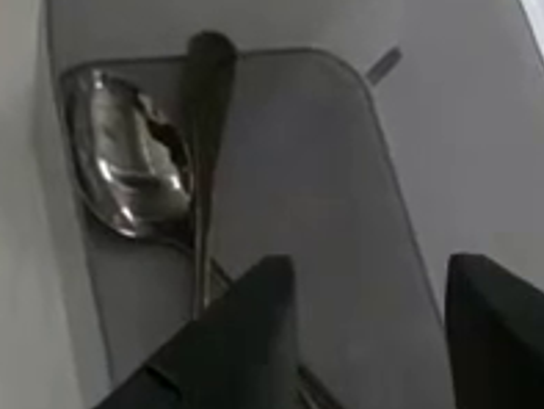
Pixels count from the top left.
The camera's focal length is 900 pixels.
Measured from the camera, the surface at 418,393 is 295 millimetres away.
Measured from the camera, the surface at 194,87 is 299 millimetres away.
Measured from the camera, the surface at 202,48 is 302 millimetres away.
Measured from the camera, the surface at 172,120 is 295 millimetres away.
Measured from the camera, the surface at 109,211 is 267 millimetres away.
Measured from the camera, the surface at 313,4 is 305 millimetres away.
